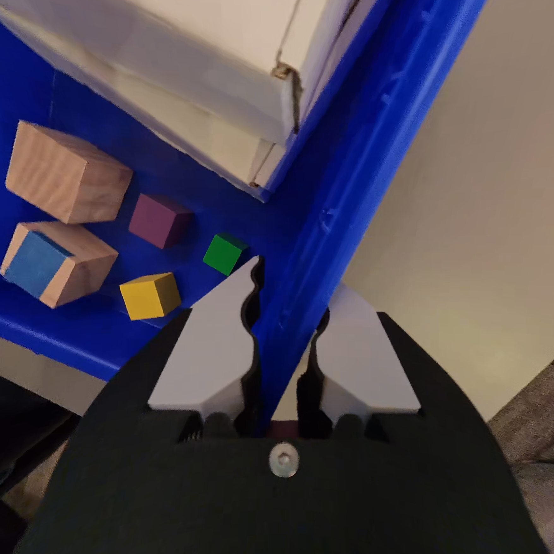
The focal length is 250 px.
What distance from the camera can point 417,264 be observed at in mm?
173

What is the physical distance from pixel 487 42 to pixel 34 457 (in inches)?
29.09

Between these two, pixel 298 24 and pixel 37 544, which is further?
pixel 298 24

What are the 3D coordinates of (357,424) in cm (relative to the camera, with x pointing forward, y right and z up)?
(5.7, 1.9, -3.4)

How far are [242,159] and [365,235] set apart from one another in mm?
96

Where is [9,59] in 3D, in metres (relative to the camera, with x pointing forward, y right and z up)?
(0.149, -0.148, 0.121)

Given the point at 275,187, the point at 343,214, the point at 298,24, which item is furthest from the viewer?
the point at 275,187

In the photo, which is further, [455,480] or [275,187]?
[275,187]

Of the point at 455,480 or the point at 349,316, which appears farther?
the point at 349,316

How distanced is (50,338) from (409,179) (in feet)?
0.822

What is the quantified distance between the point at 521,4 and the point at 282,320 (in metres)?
0.204

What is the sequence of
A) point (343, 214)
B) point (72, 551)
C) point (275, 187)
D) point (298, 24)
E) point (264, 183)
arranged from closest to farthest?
point (72, 551) < point (298, 24) < point (343, 214) < point (264, 183) < point (275, 187)

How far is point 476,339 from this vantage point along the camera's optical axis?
18.0 centimetres

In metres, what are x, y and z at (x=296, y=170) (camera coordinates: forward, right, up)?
(0.164, 0.013, 0.068)

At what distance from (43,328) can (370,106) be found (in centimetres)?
22.6

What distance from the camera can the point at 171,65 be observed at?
91mm

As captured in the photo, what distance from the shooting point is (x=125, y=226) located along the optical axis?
0.187m

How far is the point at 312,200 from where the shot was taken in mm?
166

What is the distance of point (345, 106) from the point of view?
0.147 metres

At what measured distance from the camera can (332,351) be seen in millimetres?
77

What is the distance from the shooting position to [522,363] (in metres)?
0.180

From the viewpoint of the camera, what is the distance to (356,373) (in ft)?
0.229

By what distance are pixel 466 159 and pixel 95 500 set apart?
0.701ft
